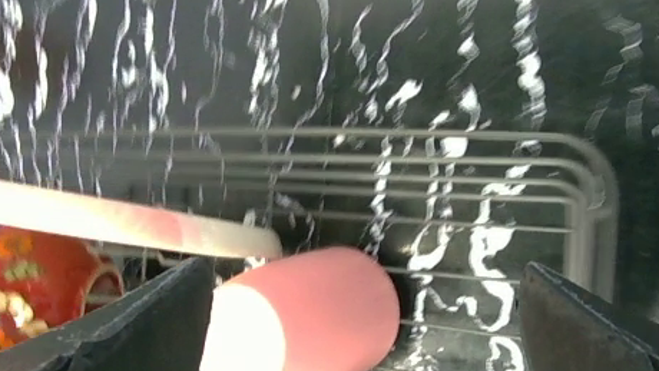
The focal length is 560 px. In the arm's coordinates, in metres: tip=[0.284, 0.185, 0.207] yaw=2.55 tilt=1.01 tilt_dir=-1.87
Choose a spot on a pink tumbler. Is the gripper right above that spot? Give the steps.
Pink tumbler: pixel (310, 317)
Spot straight below the gripper: (505, 255)
Offset right in the picture ≈ -0.066 m
Offset up in the picture ≈ -0.025 m
Picture right, in the arm's axes = (cos(yaw), sin(yaw)) = (cos(2.55), sin(2.55)) = (-0.830, 0.558)
Picture up, in the arm's axes = (-sin(yaw), cos(yaw)) = (-0.558, -0.830)
Move = offset right · picture right + offset up · picture up = -0.066 · (-0.830, 0.558) + (-0.025) · (-0.558, -0.830) = (0.069, -0.016) m
Goal = tip + move = (0.284, 0.185) + (0.069, -0.016) = (0.353, 0.169) m
Length of the move = √(0.069² + (-0.016)²) = 0.071 m
Lined up (within 0.02 m)? 0.071 ≥ 0.02, so no
